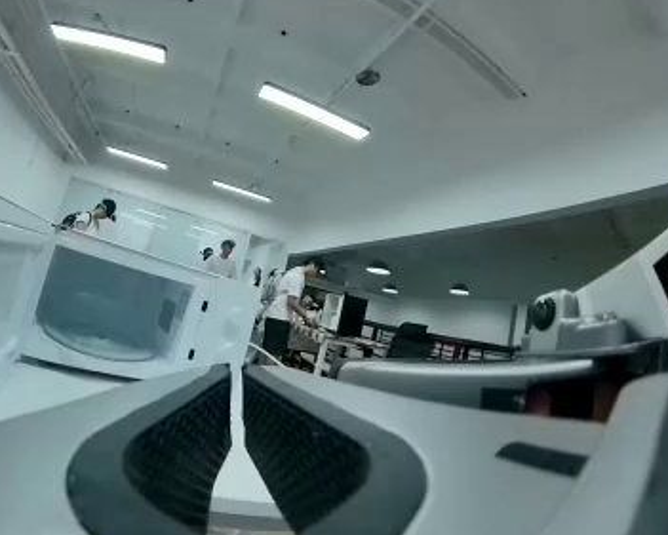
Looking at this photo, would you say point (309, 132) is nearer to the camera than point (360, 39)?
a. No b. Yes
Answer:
a.
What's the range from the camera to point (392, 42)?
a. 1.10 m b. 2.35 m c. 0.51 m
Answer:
b.
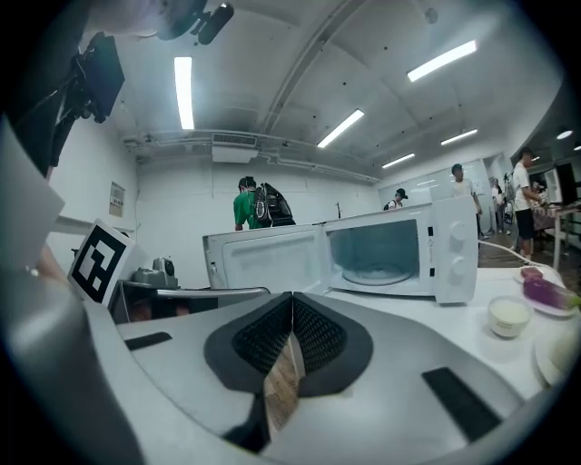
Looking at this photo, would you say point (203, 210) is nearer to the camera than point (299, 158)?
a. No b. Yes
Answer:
b.
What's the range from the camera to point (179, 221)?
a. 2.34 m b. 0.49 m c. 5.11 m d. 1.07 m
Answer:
a.
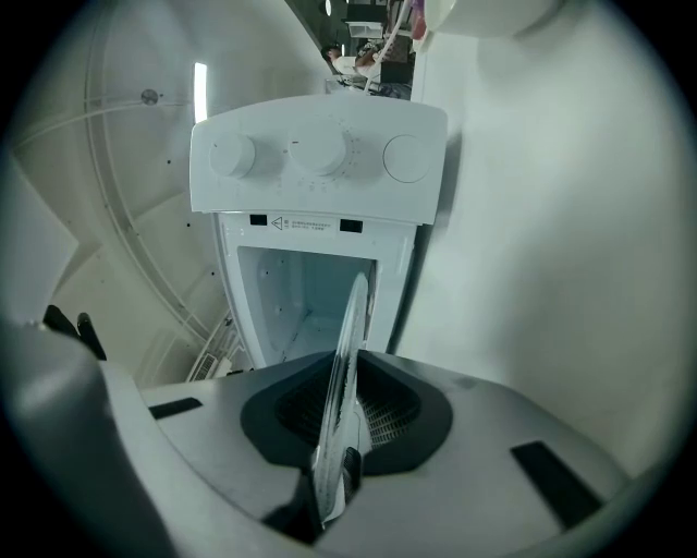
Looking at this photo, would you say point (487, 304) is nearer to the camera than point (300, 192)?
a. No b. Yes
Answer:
b.
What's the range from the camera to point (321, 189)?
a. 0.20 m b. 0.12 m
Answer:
b.
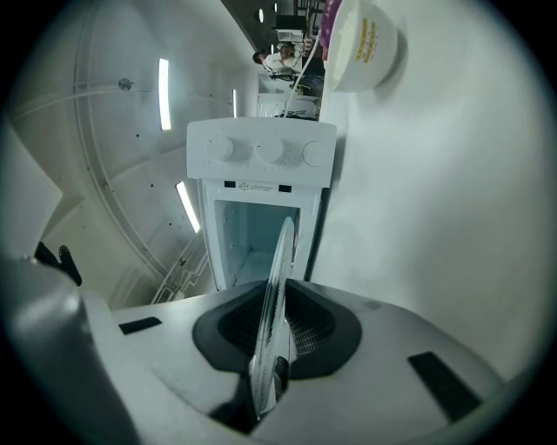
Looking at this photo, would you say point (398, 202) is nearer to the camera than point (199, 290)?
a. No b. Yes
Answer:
b.
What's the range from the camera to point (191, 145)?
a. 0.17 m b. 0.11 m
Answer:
a.
